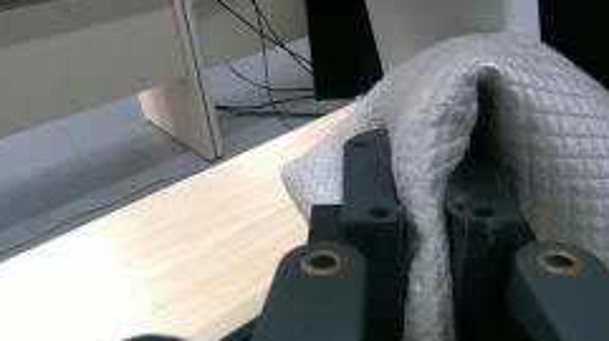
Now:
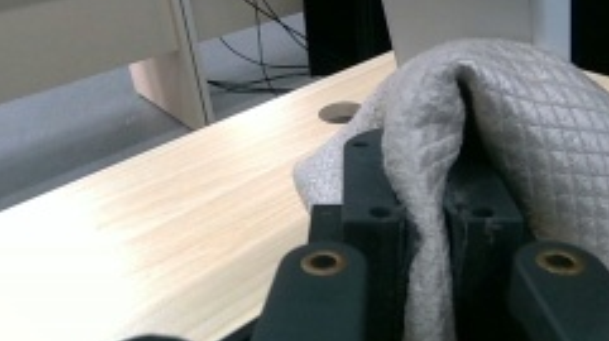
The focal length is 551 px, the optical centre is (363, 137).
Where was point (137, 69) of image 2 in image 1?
[146, 96]
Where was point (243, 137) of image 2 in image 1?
[256, 174]
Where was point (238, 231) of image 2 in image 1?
[255, 268]
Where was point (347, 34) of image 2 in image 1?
[352, 60]
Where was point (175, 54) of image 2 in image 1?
[183, 81]
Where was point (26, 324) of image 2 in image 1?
out of view
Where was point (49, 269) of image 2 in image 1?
[76, 308]
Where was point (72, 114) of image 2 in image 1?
[81, 141]
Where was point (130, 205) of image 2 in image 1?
[150, 244]
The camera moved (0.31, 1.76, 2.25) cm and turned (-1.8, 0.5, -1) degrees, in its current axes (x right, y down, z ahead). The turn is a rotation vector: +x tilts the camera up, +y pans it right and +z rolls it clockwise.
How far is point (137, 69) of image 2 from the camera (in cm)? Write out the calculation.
Same point in image 1: (146, 96)
Lens distortion: small
With the camera's turn undone = (146, 96) rotated by (1.8, -0.5, 1) degrees = (141, 75)
Parallax in y = 75 - 69 = 6 px, too small to triangulate
Depth: about 218.2 cm
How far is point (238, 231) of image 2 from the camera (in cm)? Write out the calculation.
Same point in image 1: (255, 268)
Lens distortion: small
With the camera's turn undone = (255, 268) rotated by (1.8, -0.5, 1) degrees = (249, 248)
Parallax in y = 248 - 231 = 17 px
Pixels from centre = 248 - 137 = 111 px
Depth = (focal length * move down - pixels from centre * move ahead) / parallax = (551 * 1.76 - 111 * 2.25) / 17 = (969.76 - 249.75) / 17 = 720.01 / 17 = 42.4 cm
